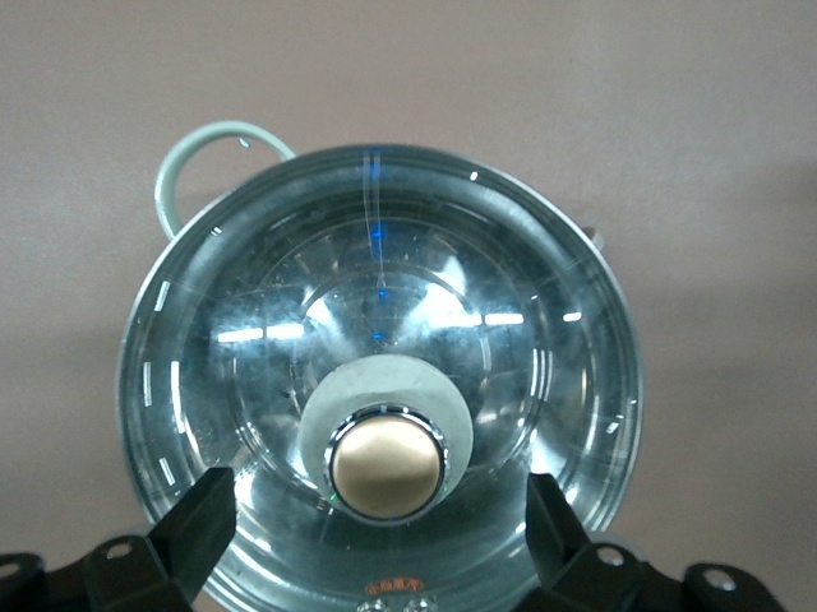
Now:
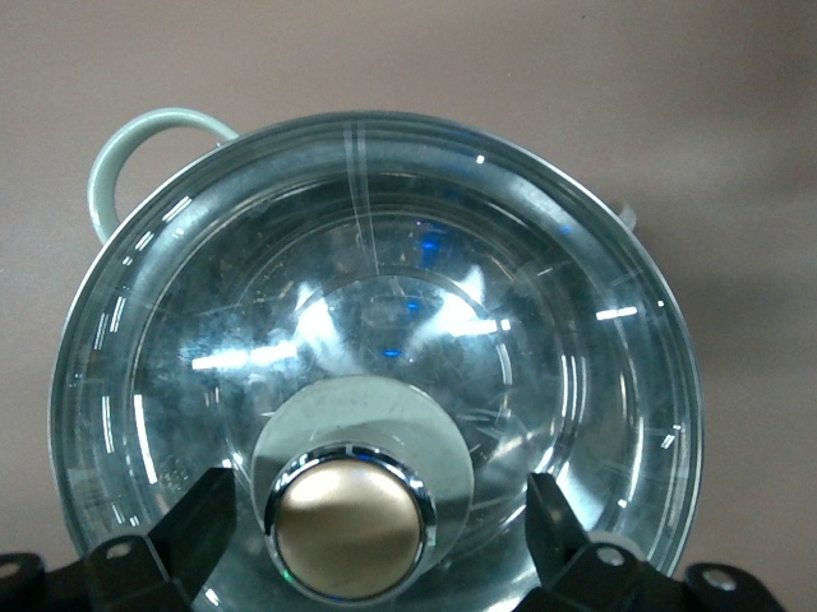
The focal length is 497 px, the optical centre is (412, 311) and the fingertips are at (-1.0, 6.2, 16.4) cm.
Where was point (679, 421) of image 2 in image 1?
[624, 409]
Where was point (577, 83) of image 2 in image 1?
[561, 117]
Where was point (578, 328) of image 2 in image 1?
[548, 323]
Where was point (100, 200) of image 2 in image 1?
[165, 195]
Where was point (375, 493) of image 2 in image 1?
[408, 441]
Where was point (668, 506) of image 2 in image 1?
[607, 481]
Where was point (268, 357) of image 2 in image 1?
[282, 334]
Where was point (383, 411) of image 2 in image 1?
[409, 382]
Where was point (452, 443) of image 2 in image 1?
[459, 409]
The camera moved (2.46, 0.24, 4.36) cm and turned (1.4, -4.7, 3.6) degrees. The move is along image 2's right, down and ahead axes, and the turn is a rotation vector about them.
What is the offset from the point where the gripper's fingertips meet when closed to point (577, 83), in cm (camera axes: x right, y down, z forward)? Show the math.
Match in image 1: (561, 117)
Lens distortion: small
Corrected for the turn = (561, 117) rotated by (-1.4, 4.7, -3.6) degrees = (592, 115)
Shift in y = 115 - 83 = 32 px
Pixels from centre = 115 - 311 = -196 px
Depth = (focal length · move down - pixels from centre · move ahead) / shift = (497 · 0.24 - (-196) · 4.36) / 32 = (119.28 - (-854.56)) / 32 = 973.84 / 32 = 30.4 cm
Right of the camera ≈ 10.2 cm
Down from the camera ≈ -14.1 cm
Offset = (right, down, depth) - fingertips = (10.2, -14.1, 30.4) - (-1.0, 6.2, 16.4) = (11.2, -20.3, 14.0) cm
Between the fingers? no
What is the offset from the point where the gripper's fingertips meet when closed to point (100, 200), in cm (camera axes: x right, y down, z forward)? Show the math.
Match in image 1: (165, 195)
Lens distortion: small
Corrected for the turn = (165, 195) rotated by (-1.4, 4.7, -3.6) degrees = (209, 226)
Shift in x = 209 - 100 = 109 px
Pixels from centre = 209 - 412 = -203 px
Depth = (focal length · move right - pixels from centre · move ahead) / shift = (497 · 2.46 - (-203) · 4.36) / 109 = (1222.62 - (-885.08)) / 109 = 2107.7 / 109 = 19.3 cm
Right of the camera ≈ -12.3 cm
Down from the camera ≈ -4.4 cm
Offset = (right, down, depth) - fingertips = (-12.3, -4.4, 19.3) - (-1.0, 6.2, 16.4) = (-11.3, -10.6, 2.9) cm
Between the fingers? no
